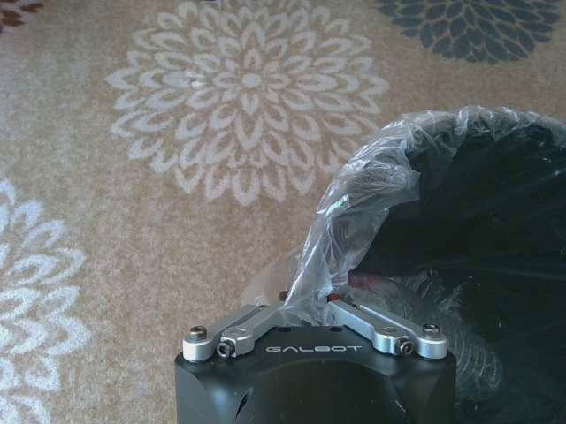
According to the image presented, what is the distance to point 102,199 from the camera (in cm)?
48.9

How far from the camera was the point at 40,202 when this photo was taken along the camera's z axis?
0.48 metres

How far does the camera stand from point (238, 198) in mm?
502

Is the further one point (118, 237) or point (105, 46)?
point (105, 46)

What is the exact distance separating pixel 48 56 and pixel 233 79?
0.31m

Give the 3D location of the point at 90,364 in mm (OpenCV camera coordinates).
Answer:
(-232, 176, 414)

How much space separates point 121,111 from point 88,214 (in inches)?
6.83

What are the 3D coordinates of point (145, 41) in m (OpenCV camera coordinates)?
(-0.240, -0.304, 0.596)

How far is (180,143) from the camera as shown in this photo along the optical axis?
52.9cm

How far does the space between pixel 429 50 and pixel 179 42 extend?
445 mm

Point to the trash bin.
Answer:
(398, 169)

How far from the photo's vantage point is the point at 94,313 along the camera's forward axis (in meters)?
0.43

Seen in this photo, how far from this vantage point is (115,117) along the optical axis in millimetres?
538

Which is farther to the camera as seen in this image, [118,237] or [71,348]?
[118,237]

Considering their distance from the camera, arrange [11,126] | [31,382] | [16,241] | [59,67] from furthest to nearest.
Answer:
1. [59,67]
2. [11,126]
3. [16,241]
4. [31,382]

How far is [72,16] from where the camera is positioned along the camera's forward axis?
0.61 meters

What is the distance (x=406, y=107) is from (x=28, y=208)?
59.2 cm

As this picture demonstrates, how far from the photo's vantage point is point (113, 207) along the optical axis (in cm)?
48.6
